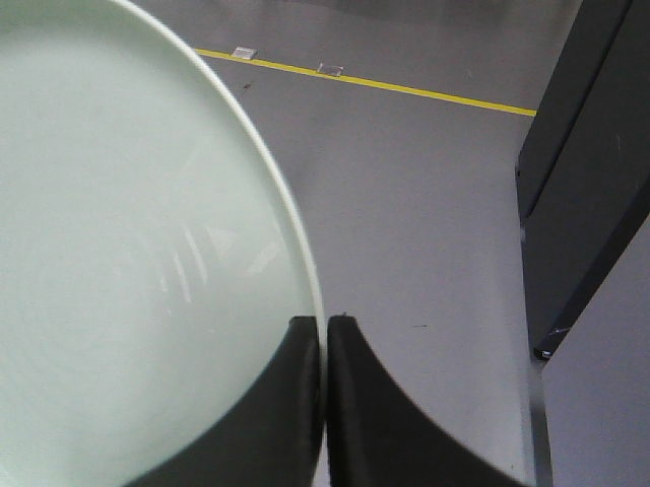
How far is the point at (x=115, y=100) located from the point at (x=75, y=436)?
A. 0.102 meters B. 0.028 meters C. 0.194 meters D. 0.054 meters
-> A
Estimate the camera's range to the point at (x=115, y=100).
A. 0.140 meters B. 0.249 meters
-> A
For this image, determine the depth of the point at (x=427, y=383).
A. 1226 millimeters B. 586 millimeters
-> A
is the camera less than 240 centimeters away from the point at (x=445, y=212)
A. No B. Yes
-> B
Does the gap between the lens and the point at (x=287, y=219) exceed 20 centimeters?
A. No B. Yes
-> A
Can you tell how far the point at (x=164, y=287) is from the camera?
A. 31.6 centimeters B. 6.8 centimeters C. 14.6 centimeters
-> C
